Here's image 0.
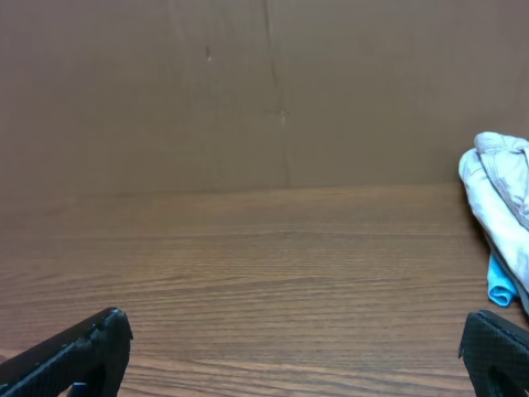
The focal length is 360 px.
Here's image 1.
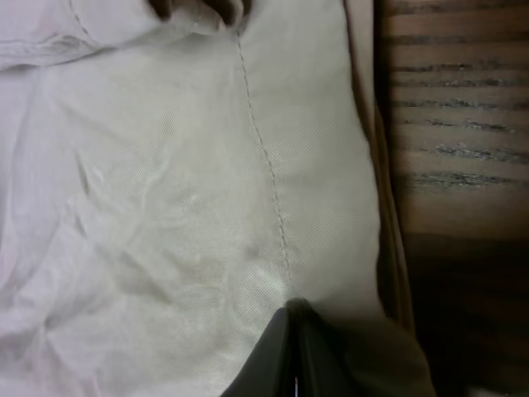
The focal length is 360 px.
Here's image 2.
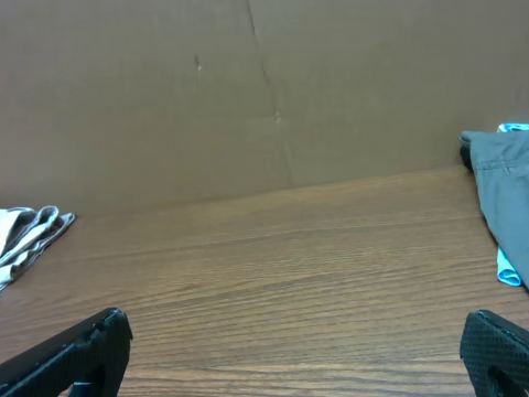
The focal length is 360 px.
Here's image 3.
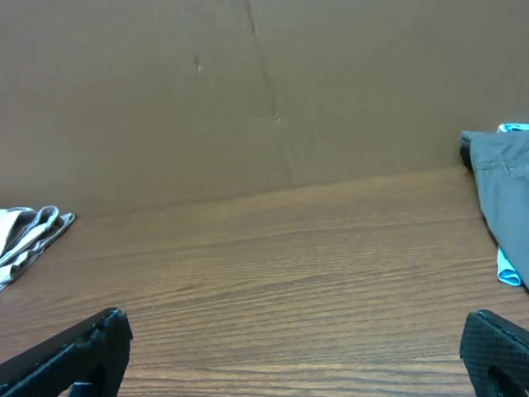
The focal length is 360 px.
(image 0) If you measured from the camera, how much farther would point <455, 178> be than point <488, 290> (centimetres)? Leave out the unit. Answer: 24.6
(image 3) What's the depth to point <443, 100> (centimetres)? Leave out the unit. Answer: 53.2
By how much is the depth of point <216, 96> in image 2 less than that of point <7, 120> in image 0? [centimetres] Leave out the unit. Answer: 11.0
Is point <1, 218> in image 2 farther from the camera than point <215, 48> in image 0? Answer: yes
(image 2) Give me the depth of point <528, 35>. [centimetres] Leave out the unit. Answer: 47.4
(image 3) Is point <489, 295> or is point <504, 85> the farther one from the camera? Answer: point <504, 85>
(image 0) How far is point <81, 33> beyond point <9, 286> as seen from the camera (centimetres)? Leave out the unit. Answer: 10.4
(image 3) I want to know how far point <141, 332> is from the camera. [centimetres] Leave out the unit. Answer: 39.7
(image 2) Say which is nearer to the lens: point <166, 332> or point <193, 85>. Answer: point <166, 332>
